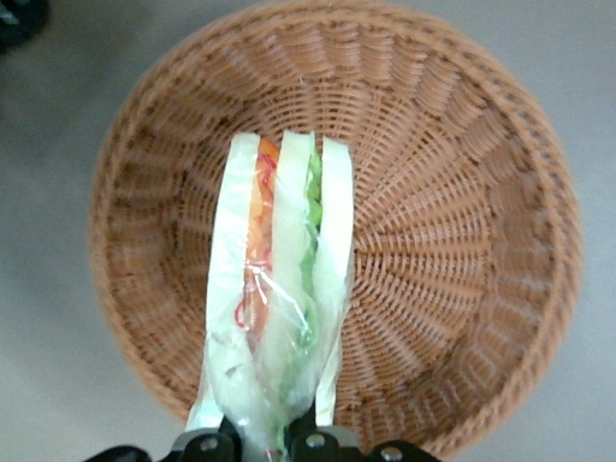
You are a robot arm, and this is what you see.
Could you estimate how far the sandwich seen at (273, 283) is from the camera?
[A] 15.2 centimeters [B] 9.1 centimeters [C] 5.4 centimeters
A
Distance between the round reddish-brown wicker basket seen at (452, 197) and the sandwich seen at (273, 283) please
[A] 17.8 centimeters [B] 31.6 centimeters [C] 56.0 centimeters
A
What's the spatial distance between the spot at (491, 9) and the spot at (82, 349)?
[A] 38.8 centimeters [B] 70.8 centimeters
A
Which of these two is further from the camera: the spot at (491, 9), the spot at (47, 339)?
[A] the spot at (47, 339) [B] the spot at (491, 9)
A
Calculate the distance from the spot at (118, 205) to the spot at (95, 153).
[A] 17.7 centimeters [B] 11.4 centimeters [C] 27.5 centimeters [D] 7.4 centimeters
D
